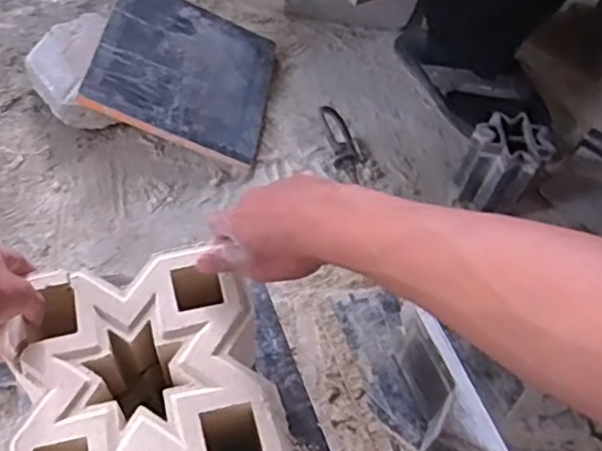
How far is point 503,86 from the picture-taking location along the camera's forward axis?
36.06 inches

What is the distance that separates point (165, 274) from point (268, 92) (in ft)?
1.60

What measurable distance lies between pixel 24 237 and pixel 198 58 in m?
0.35

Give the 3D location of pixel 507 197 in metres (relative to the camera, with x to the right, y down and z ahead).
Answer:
(0.242, -0.036, 0.829)

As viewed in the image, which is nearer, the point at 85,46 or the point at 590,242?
the point at 590,242

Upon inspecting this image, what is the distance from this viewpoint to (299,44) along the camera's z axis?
1011mm

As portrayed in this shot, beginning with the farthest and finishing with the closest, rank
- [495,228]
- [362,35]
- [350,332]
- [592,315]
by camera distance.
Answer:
[362,35]
[350,332]
[495,228]
[592,315]

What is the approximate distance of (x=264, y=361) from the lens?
1.933 ft

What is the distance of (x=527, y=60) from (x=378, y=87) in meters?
0.23

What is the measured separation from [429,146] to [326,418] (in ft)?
1.35

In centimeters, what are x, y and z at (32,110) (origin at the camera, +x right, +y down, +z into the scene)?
(-38.9, -16.7, 86.3)

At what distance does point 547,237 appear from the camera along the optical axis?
12.27 inches

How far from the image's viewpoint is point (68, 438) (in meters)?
0.44

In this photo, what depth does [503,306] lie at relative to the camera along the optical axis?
30.3 centimetres

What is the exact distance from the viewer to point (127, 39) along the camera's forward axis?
2.742 ft

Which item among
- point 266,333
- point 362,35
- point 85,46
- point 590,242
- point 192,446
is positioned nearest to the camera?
point 590,242

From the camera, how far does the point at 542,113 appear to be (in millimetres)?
921

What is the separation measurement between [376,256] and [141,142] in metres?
0.57

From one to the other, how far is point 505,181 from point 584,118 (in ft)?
0.75

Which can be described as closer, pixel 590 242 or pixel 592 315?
pixel 592 315

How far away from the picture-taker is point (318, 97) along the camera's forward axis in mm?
951

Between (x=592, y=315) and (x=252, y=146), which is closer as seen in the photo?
(x=592, y=315)

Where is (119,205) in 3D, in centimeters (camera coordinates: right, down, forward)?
(-23.6, -2.5, 80.1)
